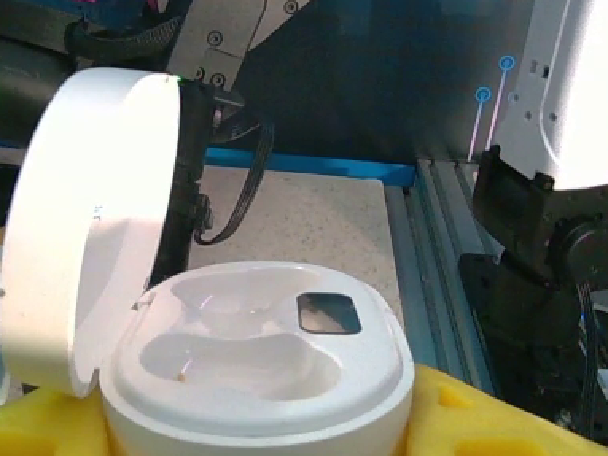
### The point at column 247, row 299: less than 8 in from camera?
Yes.

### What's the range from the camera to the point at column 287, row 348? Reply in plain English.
Its depth is about 2.9 in.

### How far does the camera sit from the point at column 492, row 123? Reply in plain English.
I'd estimate 28.8 in.

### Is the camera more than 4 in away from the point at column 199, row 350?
No.

